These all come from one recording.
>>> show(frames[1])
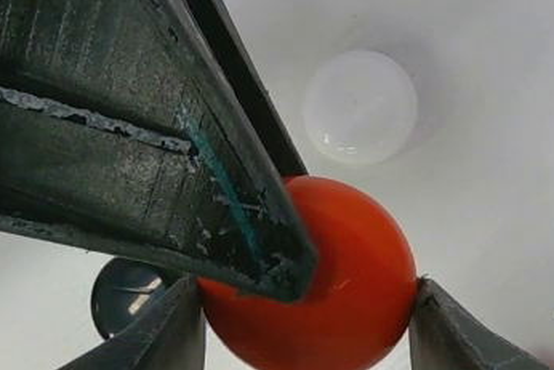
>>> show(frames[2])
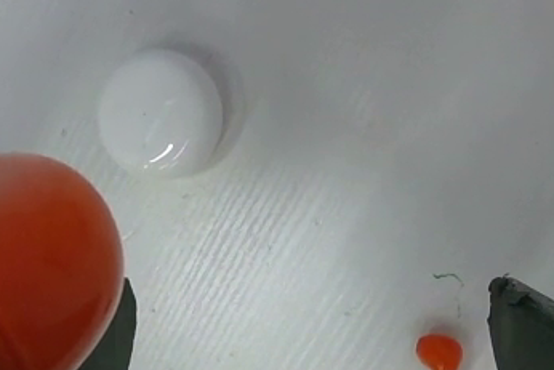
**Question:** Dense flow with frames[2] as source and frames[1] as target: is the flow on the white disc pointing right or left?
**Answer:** right

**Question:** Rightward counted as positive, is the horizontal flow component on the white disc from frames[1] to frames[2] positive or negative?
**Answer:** negative

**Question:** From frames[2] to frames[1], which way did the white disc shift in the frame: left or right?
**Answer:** right

